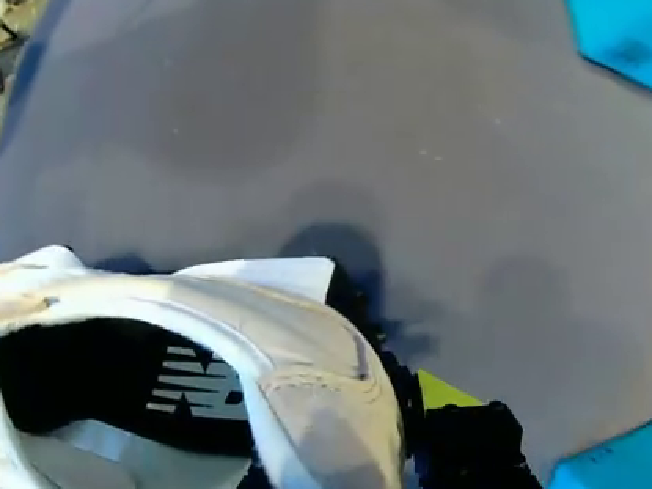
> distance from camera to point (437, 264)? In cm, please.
About 21.6 cm
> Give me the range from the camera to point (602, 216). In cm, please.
About 20.9 cm
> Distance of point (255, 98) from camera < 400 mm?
Yes
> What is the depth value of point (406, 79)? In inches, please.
About 8.4 in
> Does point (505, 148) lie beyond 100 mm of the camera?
Yes
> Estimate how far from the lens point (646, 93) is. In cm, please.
About 20.0 cm
